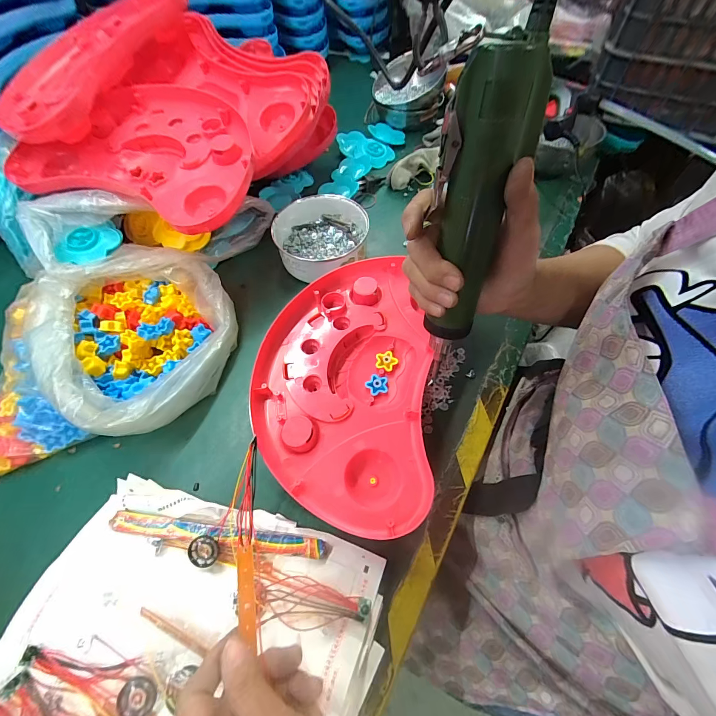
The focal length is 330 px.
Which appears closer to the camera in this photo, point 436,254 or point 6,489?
point 436,254

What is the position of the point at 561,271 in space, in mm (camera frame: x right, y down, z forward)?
(179, -76, 287)

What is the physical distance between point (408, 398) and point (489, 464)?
4.59 inches

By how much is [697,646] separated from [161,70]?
2.678 ft

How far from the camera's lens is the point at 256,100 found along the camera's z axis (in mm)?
462

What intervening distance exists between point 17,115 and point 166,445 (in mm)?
480

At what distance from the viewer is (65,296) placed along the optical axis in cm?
39.3

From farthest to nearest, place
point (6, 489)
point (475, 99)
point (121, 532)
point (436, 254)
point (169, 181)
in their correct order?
point (169, 181) → point (6, 489) → point (121, 532) → point (436, 254) → point (475, 99)

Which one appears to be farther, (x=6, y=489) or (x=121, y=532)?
(x=6, y=489)

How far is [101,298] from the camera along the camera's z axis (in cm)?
43.8

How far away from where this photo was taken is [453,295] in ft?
0.80

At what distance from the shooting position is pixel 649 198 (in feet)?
2.65

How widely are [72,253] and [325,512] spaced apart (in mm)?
447

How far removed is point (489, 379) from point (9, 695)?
52.0cm

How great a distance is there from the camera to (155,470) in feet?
1.18

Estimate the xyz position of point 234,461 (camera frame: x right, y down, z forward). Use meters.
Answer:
(-0.143, 0.119, 0.376)

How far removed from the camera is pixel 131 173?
1.454 ft

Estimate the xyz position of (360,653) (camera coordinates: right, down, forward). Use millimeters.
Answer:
(2, 244, 269)

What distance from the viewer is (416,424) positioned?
1.139 ft

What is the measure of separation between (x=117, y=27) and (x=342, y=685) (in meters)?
0.78

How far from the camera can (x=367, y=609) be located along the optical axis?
28.3cm

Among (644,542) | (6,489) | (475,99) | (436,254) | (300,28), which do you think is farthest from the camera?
(300,28)
